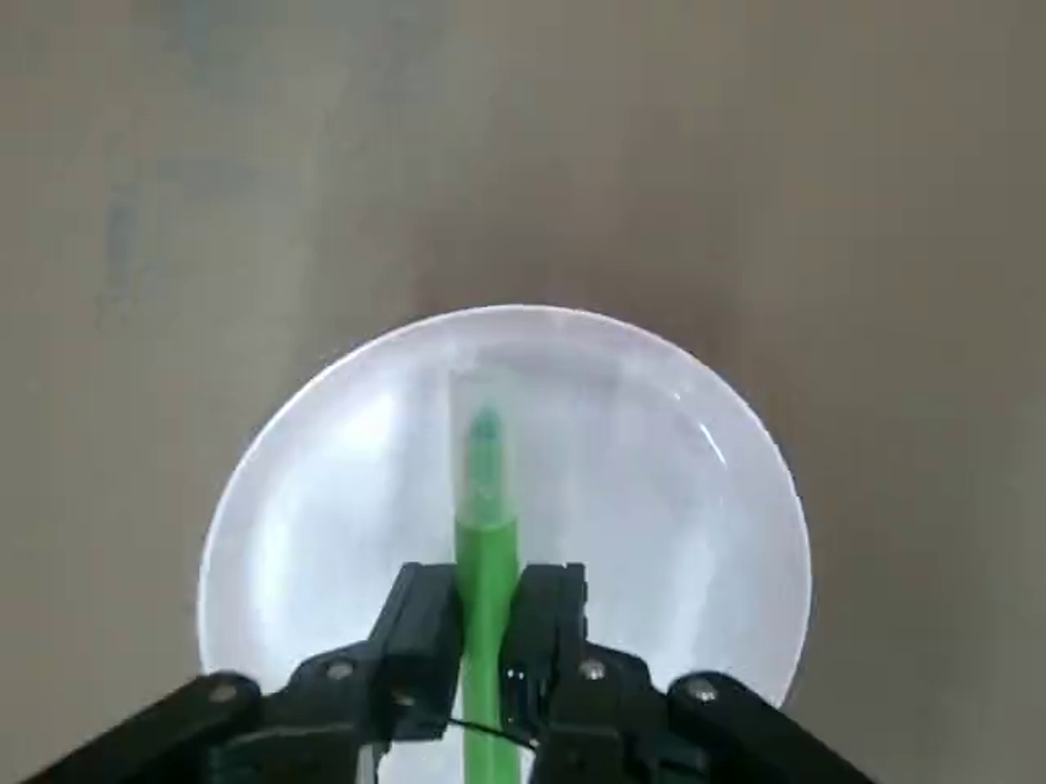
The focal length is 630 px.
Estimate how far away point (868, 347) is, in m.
0.21
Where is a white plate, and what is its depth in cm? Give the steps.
Pixel: (651, 477)
Edges: (224, 493), (800, 508)
Size in the image = sqrt((800 - 224)^2 + (508 - 493)^2) = 576 px
True size ≈ 17.0 cm
Depth = focal length * true size / size in the image = 630 * 17.0 / 576 = 18.6 cm
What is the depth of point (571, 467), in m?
0.20
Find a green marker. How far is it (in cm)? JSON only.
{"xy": [499, 575], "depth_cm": 13.7}
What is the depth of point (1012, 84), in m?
0.20
